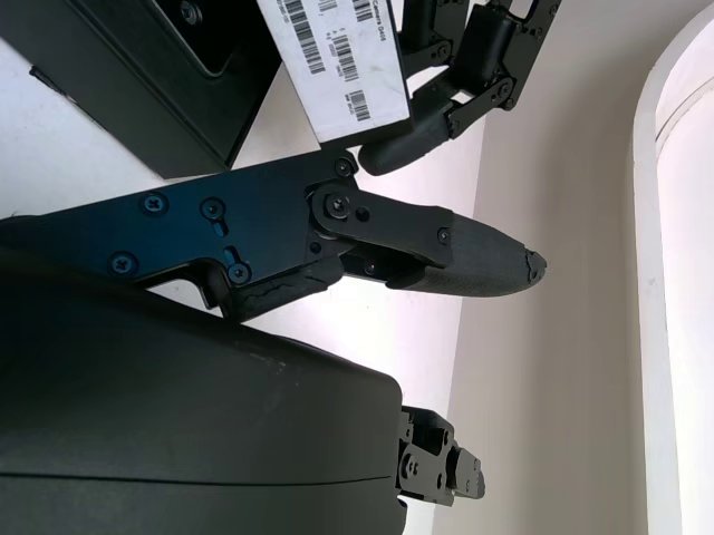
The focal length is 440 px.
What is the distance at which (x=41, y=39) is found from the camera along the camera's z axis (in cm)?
12.3

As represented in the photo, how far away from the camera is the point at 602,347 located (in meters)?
0.611

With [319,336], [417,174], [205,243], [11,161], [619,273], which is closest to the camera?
[205,243]

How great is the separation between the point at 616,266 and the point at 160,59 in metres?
0.653

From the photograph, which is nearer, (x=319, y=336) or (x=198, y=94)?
(x=198, y=94)

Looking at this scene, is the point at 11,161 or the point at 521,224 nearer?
the point at 11,161

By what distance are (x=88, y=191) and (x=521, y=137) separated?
683 millimetres

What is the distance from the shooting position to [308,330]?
296mm

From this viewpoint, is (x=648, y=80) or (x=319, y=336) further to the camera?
(x=648, y=80)

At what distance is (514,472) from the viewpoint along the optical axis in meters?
0.620

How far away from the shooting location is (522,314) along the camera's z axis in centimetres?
66.0

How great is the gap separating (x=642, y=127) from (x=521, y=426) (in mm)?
440

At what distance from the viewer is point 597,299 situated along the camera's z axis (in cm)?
62.7

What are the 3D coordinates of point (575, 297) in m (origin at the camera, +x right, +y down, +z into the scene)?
(0.306, 0.042, 0.640)

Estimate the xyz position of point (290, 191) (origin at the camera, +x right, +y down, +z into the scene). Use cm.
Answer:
(-1.5, -1.5, 8.6)

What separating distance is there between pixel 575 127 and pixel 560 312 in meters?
0.290

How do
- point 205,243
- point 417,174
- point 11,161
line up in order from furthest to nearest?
point 417,174 → point 11,161 → point 205,243

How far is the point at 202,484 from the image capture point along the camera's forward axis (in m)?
0.060

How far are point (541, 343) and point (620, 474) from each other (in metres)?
0.191

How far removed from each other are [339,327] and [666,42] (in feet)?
2.195

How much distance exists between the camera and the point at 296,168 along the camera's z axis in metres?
0.087

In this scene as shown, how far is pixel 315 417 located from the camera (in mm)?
76

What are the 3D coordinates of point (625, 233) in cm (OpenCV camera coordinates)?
(35.9, -4.9, 60.4)
